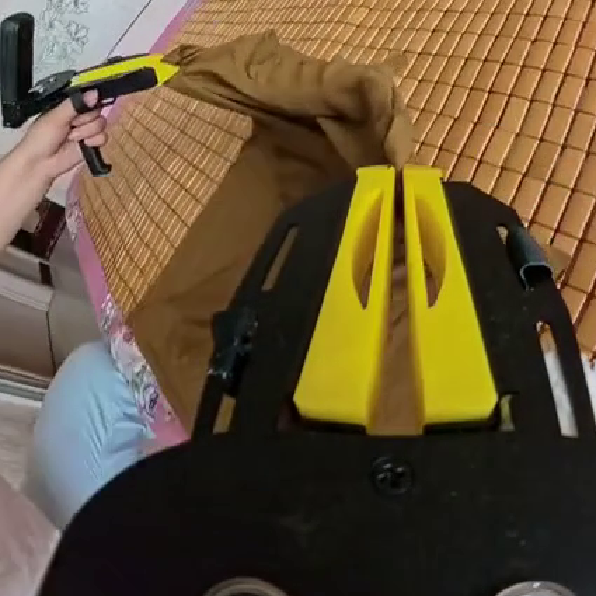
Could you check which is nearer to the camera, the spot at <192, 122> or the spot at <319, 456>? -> The spot at <319, 456>.
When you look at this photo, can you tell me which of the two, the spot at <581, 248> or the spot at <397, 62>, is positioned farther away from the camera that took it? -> The spot at <397, 62>.
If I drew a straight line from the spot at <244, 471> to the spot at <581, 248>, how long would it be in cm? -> 32.0 cm.
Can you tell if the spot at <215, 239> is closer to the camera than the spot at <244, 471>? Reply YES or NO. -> NO.
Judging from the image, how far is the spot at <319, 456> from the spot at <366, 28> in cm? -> 59.7 cm.
